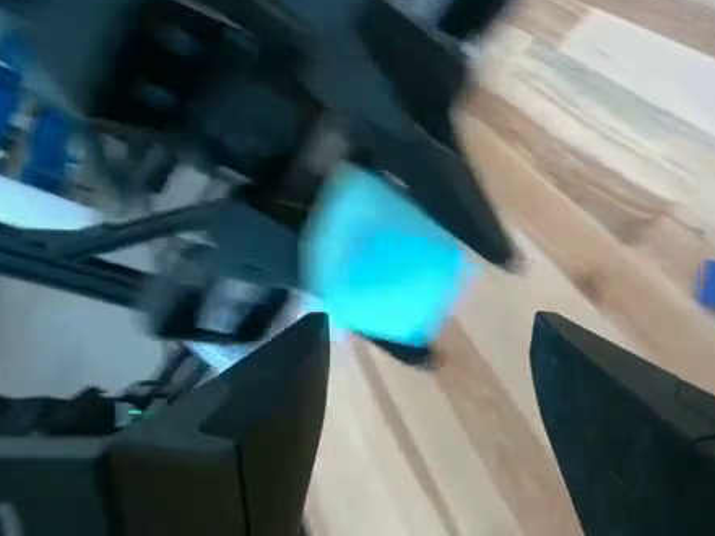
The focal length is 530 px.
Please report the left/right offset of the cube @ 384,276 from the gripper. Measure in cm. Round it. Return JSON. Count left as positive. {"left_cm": 1}
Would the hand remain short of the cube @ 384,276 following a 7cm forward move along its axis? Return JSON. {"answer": false}
